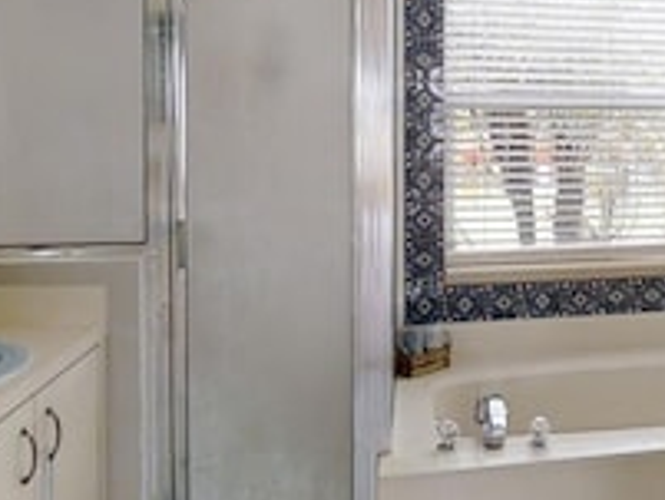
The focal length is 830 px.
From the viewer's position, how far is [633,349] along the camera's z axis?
3105 millimetres

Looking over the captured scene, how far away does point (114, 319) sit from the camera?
2.42 m

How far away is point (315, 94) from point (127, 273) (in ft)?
2.12

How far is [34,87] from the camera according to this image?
236 cm

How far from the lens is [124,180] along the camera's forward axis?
2.37 m

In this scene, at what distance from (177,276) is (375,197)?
0.54 metres

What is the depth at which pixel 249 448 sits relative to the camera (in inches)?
99.0

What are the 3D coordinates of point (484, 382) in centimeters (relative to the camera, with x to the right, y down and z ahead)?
(56, 47, 301)

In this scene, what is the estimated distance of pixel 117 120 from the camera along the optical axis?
2.35 meters

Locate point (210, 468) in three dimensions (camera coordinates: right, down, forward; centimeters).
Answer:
(-27, 56, 253)

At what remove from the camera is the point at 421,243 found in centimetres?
312

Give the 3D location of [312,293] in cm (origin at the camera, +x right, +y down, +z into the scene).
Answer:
(-2, 11, 242)

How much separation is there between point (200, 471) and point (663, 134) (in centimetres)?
194

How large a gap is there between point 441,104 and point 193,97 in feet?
3.33

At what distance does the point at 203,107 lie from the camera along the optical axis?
2.35 m

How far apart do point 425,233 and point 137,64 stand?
1214 mm

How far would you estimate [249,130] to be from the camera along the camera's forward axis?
2.35 metres

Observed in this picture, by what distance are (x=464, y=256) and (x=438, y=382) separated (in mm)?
465
